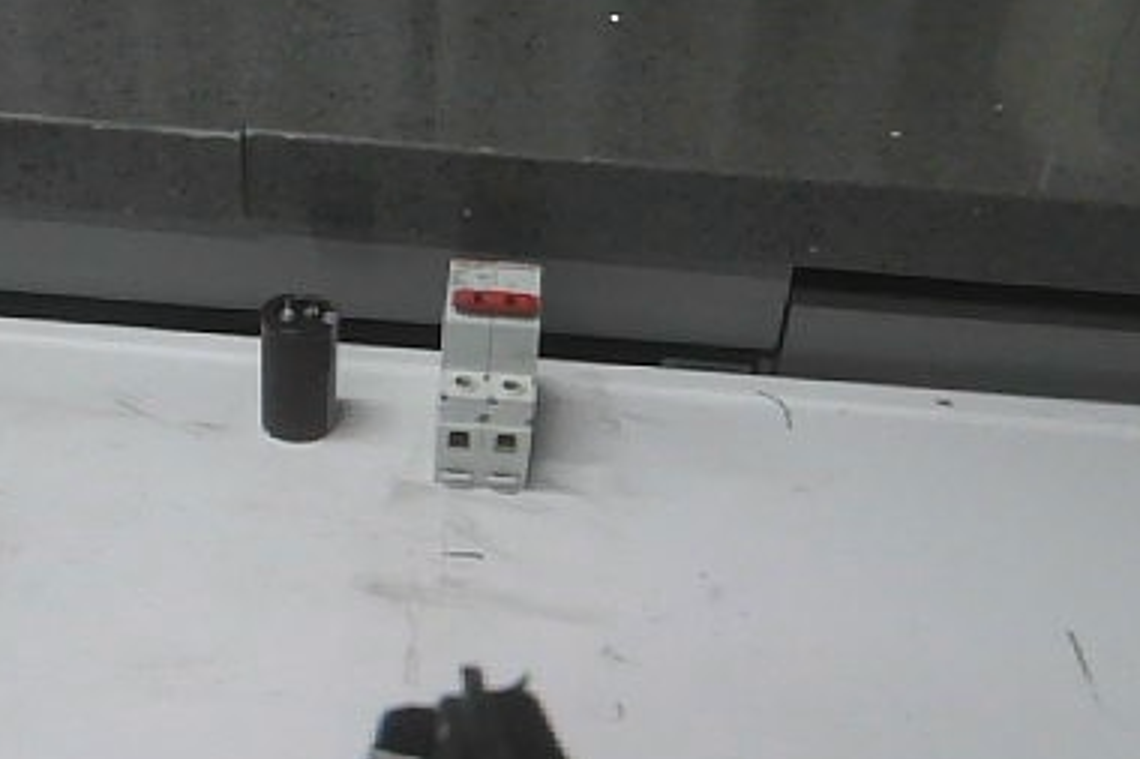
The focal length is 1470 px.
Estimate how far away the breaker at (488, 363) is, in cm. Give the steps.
Real size ≈ 8.3 cm
Edge pixels: (482, 483), (495, 261)
Size in the image = √((495 − 482)² + (483 − 261)²) = 222 px
Distance from the camera = focal length × real size / size in the image = 1470 × 8.3 / 222 = 55.0 cm
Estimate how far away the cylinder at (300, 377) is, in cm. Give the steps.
Real size ≈ 5.7 cm
Edge pixels: (300, 295), (300, 439)
Size in the image = 439 − 295 = 144 px
Distance from the camera = focal length × real size / size in the image = 1470 × 5.7 / 144 = 58.2 cm
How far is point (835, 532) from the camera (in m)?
0.55
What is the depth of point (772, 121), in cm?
61.3
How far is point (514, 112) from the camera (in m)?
0.61
